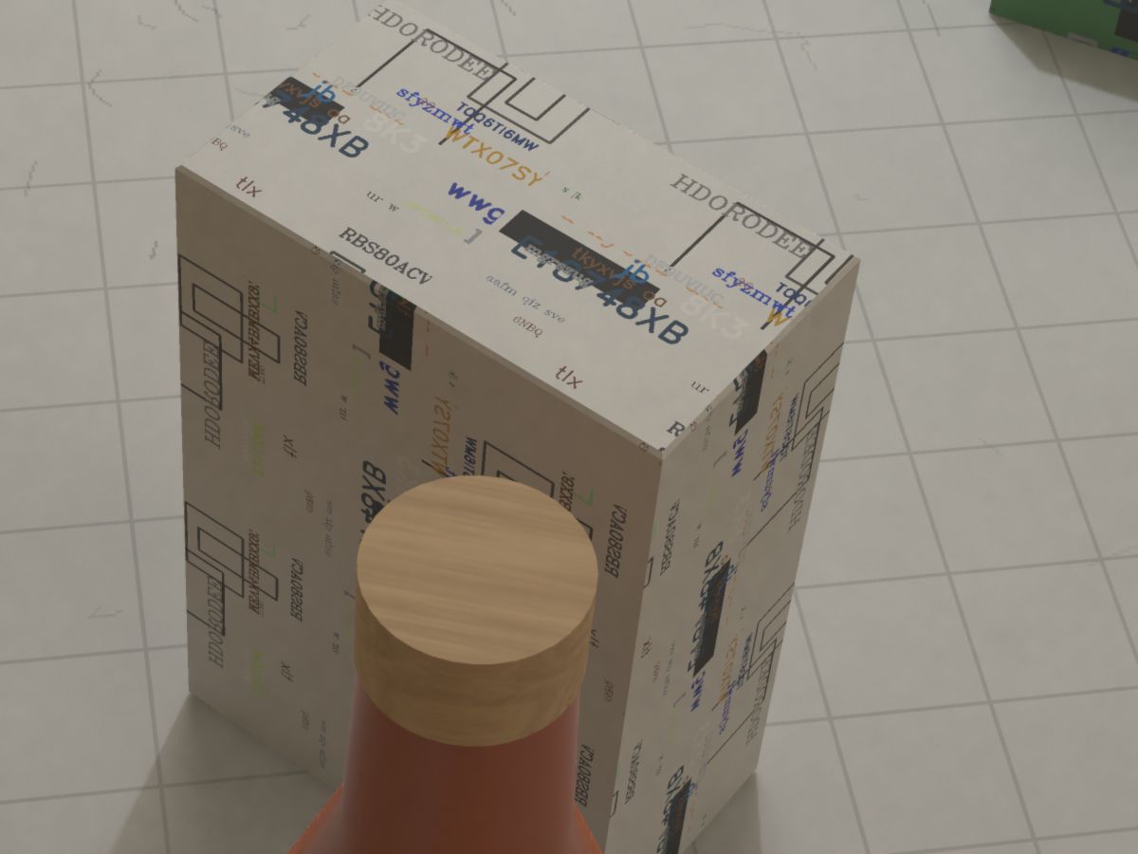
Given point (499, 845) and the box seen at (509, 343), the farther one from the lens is the box seen at (509, 343).
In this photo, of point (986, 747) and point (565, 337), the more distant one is point (986, 747).
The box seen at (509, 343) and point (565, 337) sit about 1.0 cm from each other.
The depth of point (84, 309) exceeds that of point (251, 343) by 16.5 cm.
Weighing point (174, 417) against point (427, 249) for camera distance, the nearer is point (427, 249).
